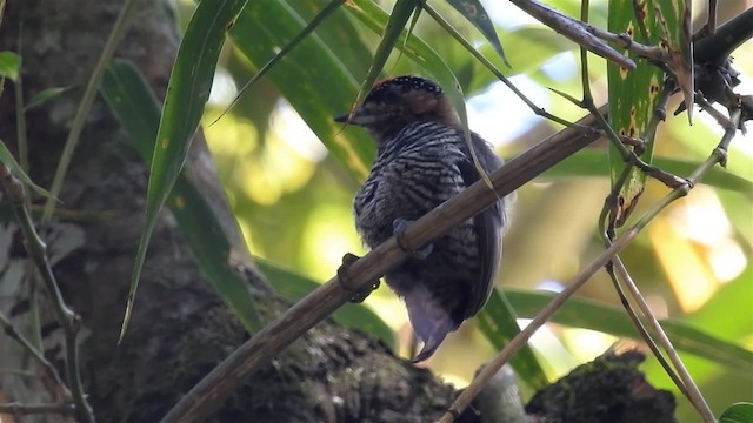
What is the depth value of the green leaf seen at (182, 194)? A rough figure will do.
46 centimeters
Depth estimate for the small bird seen at (415, 192), please. A rough figure will do.
54 centimeters
depth from camera for pixel (102, 200)
A rough figure will do.
50 centimeters
depth from camera for pixel (18, 358)
A rough figure will do.
48 centimeters
How far off is pixel (354, 350) from whoever took this picture? A rough figure will do.
49 centimeters
Depth to pixel (364, 347), please. A rough figure will do.
49 centimeters
Any idea how far the small bird seen at (415, 192) is from the green leaf seen at (182, 194)? A rough figure will do.
10 centimeters
